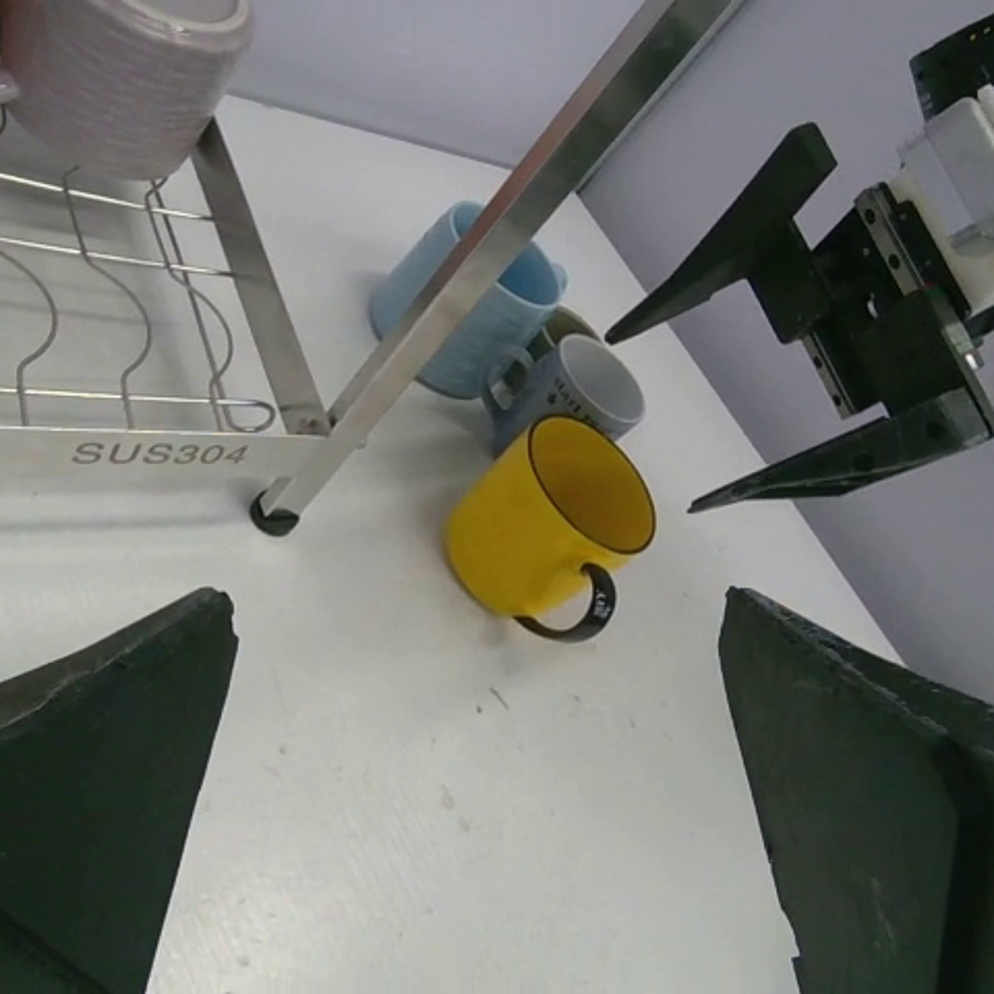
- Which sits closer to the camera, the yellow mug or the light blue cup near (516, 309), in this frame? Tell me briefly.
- Going with the yellow mug.
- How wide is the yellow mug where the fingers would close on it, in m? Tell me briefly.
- I'd estimate 0.081 m.
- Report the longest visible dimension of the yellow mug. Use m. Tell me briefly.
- Around 0.115 m, longest side.
